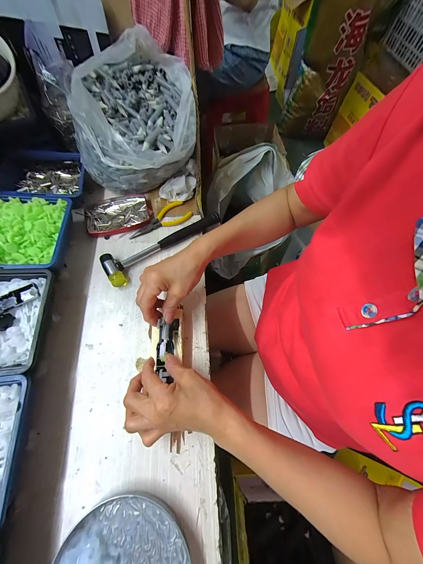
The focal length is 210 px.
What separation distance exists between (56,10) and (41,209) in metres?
0.375

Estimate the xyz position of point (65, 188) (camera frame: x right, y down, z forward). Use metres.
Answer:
(-0.289, -0.184, 0.414)

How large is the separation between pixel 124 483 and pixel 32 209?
0.419m

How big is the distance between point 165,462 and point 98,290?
271 millimetres

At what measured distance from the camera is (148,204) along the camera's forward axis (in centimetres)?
43.9

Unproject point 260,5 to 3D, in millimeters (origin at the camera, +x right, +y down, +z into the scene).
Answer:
(169, -961, 729)

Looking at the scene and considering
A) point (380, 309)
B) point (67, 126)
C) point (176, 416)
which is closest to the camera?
point (380, 309)

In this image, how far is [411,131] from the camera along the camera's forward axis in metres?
0.155

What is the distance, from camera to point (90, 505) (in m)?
0.246

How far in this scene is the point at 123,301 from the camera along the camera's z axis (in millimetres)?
354

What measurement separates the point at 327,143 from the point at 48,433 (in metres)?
2.075

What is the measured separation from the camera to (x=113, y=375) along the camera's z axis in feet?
1.004

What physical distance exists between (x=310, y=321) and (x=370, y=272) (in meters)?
0.088

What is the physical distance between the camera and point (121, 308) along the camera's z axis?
0.349 metres

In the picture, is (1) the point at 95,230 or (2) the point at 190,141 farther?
(1) the point at 95,230

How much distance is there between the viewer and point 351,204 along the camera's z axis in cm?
19.5

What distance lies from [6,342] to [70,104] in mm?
363

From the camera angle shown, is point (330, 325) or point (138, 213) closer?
point (330, 325)

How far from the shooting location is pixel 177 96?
380 millimetres

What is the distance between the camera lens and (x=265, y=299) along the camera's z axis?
1.422 ft

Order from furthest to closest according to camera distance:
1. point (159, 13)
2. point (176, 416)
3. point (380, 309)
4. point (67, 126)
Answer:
point (67, 126), point (159, 13), point (176, 416), point (380, 309)

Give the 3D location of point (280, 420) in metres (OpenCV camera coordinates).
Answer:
(0.123, 0.244, 0.372)
